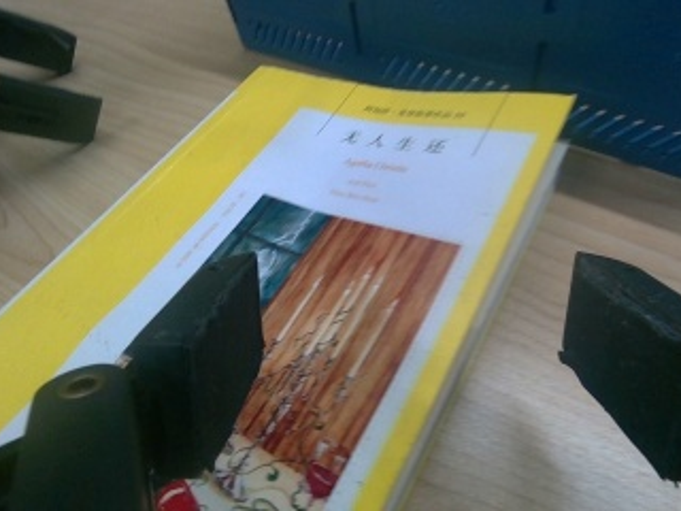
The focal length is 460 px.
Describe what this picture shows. A paperback book with Chinese characters on its yellow-bordered cover lies on a pale wood-grain surface in front of a blue slotted container, with black gripper fingers in the foreground.
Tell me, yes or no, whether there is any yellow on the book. Yes, it has yellow borders.
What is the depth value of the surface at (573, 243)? About 0.158 m.
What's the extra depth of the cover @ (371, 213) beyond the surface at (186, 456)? About 0.089 m.
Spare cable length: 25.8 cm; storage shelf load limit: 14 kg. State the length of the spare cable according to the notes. The spare cable is 25.8 cm long.
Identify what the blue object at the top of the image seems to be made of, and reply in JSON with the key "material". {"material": "plastic"}
